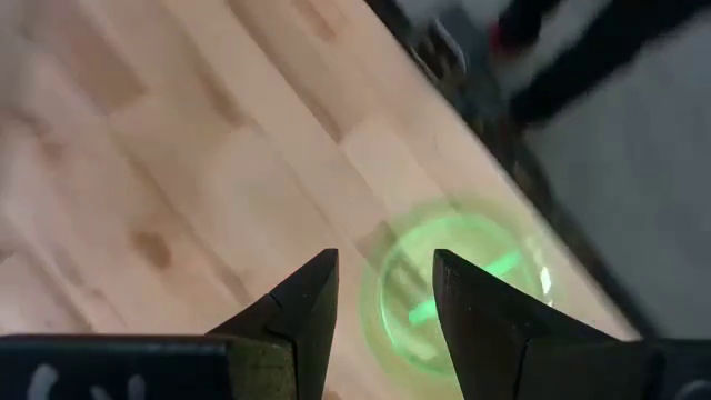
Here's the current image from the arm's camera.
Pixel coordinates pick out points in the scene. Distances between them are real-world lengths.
The distance of point 189,100 from point 362,161 is about one hundred forty-seven millimetres.
The distance of point 611,242 from point 51,291 is about one thousand two hundred thirty-four millimetres.
The distance of point 503,376 from point 182,276 is about two hundred sixty millimetres.
